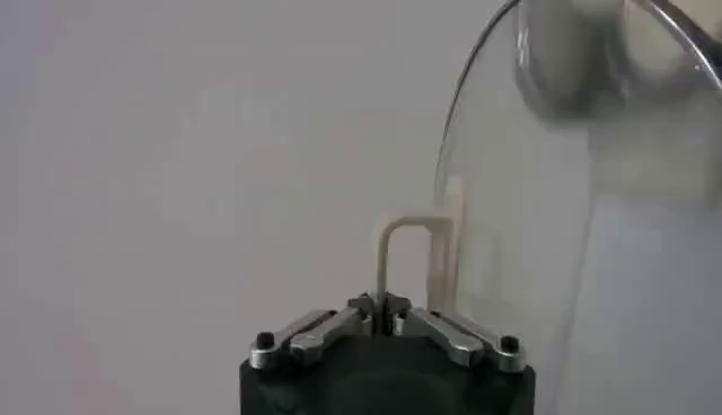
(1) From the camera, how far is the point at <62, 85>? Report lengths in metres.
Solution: approx. 0.628 m
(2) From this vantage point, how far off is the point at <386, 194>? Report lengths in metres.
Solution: approx. 0.575 m
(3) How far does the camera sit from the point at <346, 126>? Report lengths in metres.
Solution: approx. 0.574 m
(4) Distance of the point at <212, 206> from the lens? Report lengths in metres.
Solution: approx. 0.601 m
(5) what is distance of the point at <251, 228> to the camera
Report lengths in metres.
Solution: approx. 0.594 m
